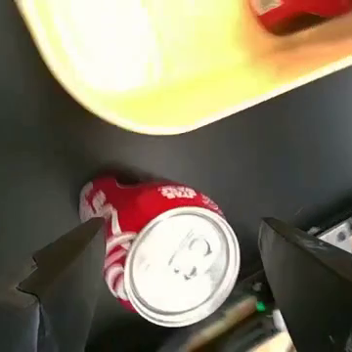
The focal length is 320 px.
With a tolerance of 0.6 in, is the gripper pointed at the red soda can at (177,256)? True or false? False.
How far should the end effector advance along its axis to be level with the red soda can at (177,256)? That'd be 3 cm.
